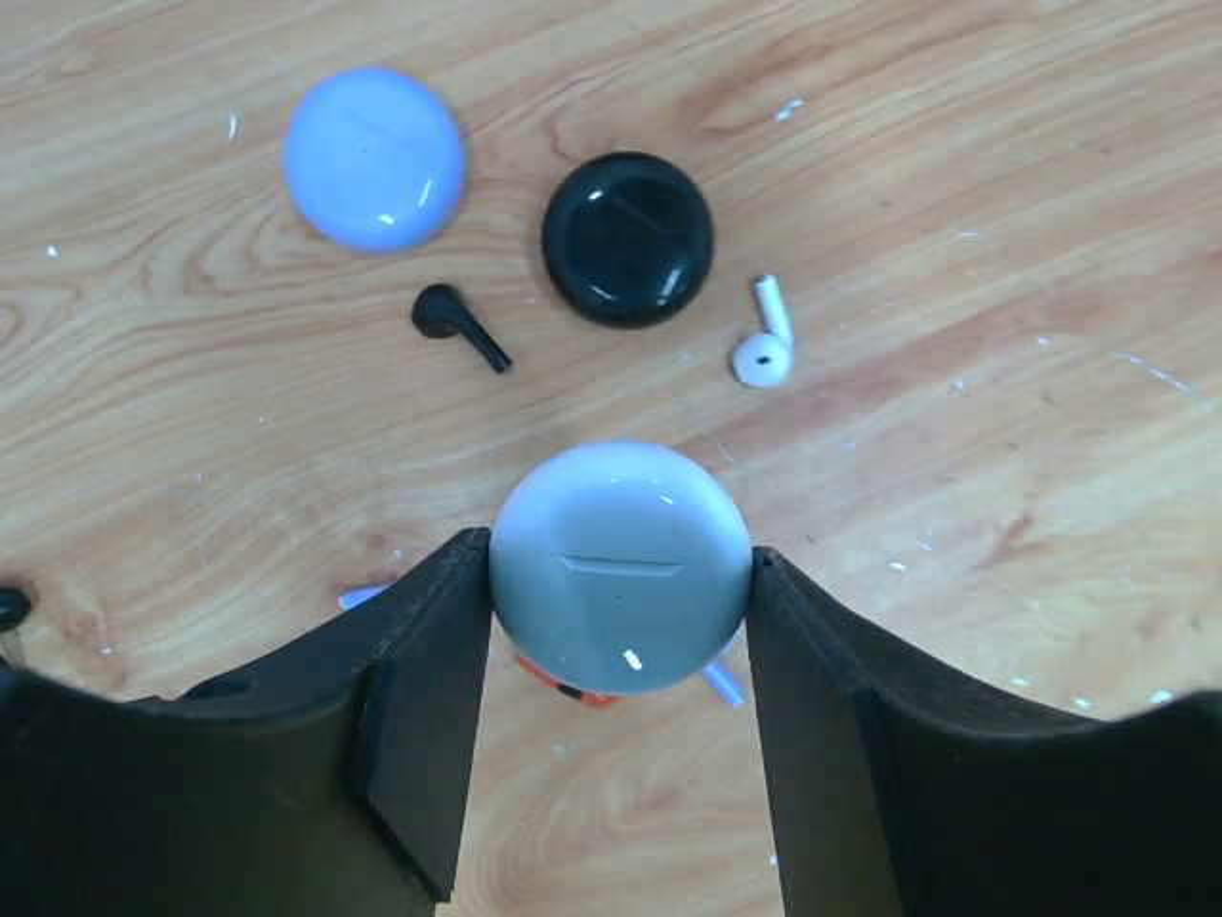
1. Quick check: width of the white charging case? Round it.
5 cm
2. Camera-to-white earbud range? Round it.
22 cm
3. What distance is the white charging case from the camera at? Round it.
13 cm
